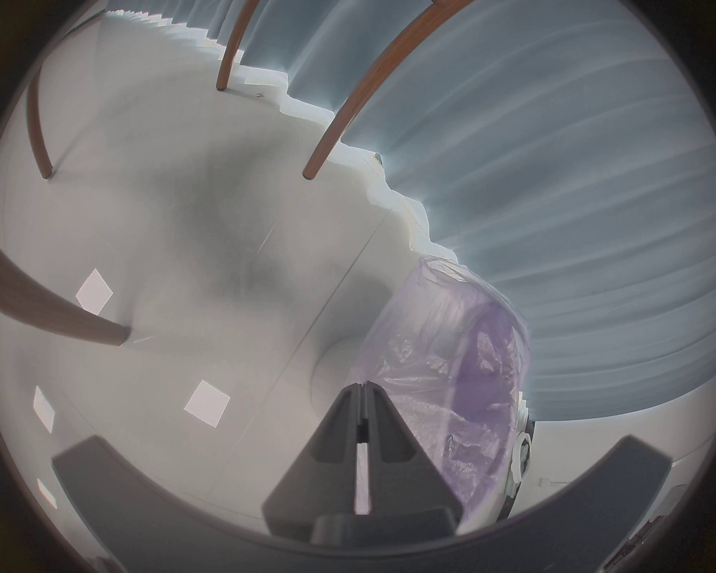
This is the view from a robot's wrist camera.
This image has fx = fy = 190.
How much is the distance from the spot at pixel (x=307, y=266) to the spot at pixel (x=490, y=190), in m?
It's about 0.481 m.

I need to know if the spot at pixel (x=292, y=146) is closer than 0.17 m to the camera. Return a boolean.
False

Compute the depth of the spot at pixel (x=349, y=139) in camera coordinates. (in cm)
Somewhere near 41.5 cm.

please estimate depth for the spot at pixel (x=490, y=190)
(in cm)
Estimated at 40.3 cm.

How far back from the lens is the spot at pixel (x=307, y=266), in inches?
Estimated at 13.3 in.

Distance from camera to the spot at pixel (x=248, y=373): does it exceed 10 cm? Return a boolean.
True

